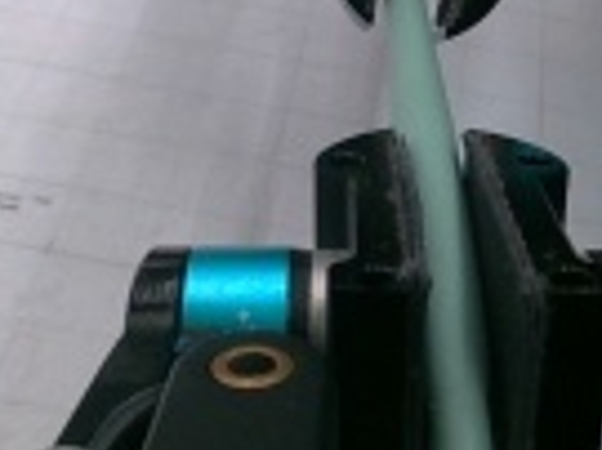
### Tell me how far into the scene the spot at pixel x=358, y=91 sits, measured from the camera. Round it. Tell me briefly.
About 0.28 m.

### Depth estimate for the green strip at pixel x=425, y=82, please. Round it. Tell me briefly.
It's about 0.13 m away.

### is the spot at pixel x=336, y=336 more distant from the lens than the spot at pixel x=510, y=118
No

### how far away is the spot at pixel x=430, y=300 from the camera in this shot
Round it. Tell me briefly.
Its depth is about 0.09 m.

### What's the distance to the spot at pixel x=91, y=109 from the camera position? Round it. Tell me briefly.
Roughly 0.27 m.

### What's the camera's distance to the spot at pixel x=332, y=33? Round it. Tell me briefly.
Maybe 0.29 m.

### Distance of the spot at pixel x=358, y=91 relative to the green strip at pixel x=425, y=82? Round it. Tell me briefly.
Best guess: 0.15 m.

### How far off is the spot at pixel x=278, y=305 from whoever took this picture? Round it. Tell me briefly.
Depth: 0.08 m.

